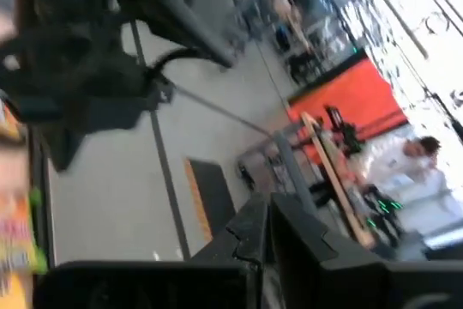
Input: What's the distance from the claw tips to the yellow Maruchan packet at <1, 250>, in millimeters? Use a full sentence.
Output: From the fingertips, the distance to the yellow Maruchan packet at <1, 250> comes to 399 mm.
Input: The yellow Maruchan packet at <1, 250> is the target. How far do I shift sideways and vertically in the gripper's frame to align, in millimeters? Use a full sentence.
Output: It's 309 mm to the left and 174 mm down in the gripper's frame.
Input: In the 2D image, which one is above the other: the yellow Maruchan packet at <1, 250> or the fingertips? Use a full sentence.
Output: In the 2D image, the fingertips are above the yellow Maruchan packet at <1, 250>.
